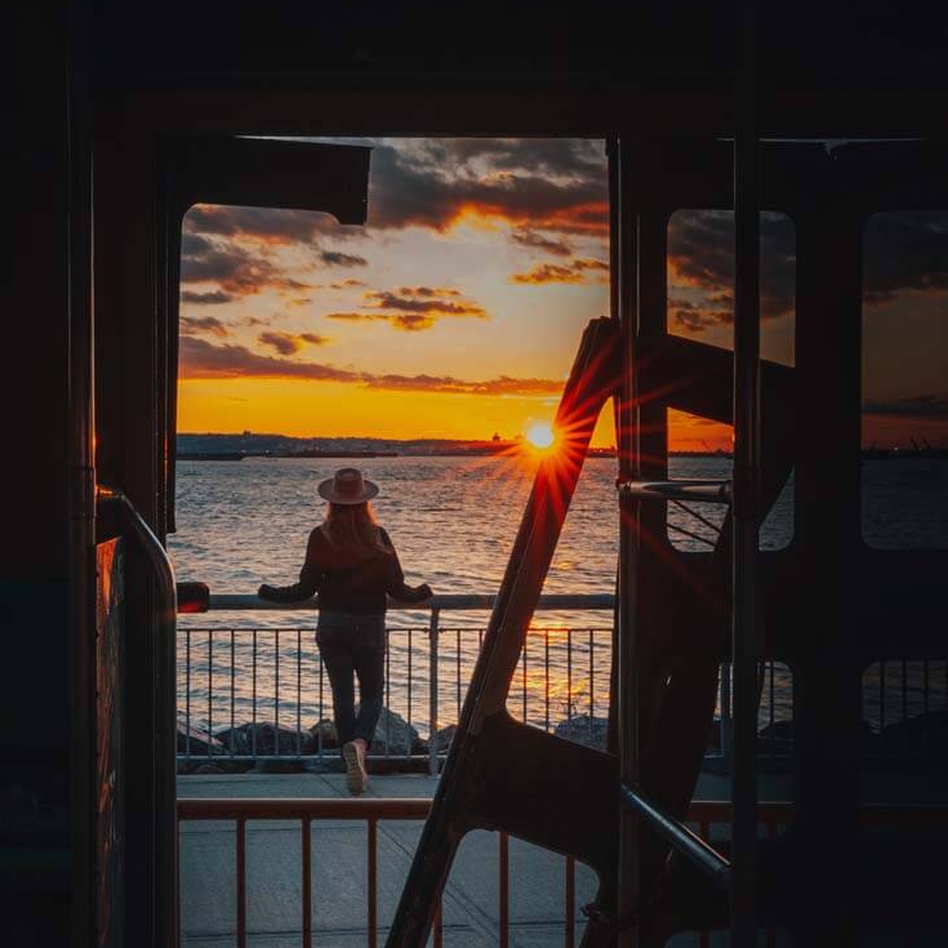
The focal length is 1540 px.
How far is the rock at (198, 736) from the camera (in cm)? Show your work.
Endpoints: (176, 743), (221, 743)
Physical size ≈ 33.1 cm
Size in the image = 221 - 176 = 45 px
Depth = focal length * physical size / size in the image = 1540 * 33.1 / 45 = 1132.8 cm
